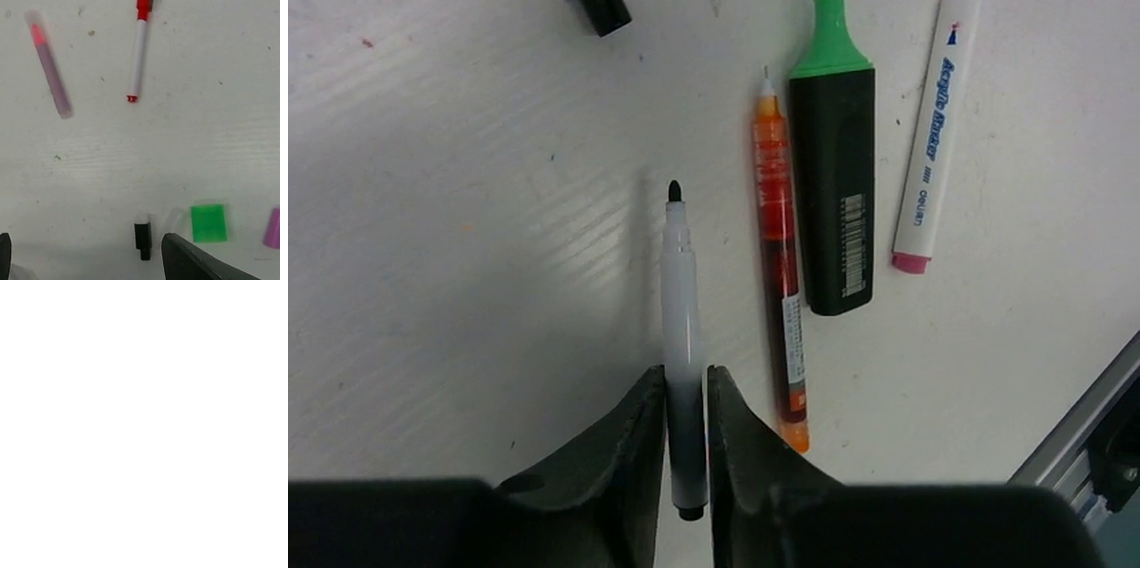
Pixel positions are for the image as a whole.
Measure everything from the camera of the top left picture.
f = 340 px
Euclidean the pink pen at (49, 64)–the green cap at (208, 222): 0.215 metres
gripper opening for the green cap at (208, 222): 0.026 metres
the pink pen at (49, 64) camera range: 0.344 metres
